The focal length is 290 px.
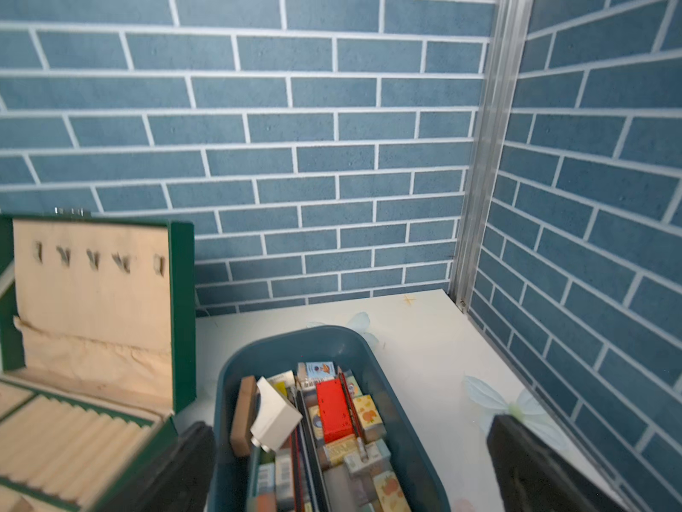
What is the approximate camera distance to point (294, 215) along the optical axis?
1.574 feet

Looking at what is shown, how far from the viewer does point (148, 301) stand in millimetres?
302

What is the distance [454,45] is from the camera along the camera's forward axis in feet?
1.350

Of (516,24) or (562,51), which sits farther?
(516,24)

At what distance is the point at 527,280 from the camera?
43.2 centimetres

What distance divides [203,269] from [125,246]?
0.191 m

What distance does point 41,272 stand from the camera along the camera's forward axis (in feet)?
1.082

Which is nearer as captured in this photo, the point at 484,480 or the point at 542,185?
the point at 484,480

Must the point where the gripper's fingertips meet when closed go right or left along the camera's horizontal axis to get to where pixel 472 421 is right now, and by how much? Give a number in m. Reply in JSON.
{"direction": "right", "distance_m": 0.150}

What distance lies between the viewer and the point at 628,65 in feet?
0.933

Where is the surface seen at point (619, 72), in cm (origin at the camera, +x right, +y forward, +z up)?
(28.3, 29.3, 17.4)

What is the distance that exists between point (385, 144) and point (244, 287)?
0.331 meters

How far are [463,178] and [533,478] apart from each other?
492mm

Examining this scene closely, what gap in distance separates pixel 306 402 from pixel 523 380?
294 millimetres

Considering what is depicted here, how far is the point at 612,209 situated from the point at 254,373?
1.450 feet

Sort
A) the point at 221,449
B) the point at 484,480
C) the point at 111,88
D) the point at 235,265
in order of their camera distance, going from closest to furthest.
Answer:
the point at 221,449, the point at 484,480, the point at 111,88, the point at 235,265

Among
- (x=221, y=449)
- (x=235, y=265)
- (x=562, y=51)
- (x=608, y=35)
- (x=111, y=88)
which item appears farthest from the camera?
(x=235, y=265)

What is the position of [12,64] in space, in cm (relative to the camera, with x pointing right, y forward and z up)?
(-39.6, 36.0, 21.4)

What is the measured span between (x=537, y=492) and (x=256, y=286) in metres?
0.499

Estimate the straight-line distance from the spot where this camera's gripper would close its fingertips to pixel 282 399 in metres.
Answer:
0.216

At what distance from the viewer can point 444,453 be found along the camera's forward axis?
0.292 meters

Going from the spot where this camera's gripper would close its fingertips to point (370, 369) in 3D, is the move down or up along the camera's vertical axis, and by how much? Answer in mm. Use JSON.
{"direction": "down", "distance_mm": 68}

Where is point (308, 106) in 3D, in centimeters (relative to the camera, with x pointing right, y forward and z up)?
(-4.5, 41.6, 19.7)

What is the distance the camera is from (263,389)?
30.1 cm

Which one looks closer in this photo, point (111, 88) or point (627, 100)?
point (627, 100)

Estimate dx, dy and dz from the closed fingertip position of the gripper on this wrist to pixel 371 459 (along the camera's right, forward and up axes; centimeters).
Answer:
(2.7, 17.3, -12.6)

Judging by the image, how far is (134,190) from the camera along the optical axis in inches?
17.12
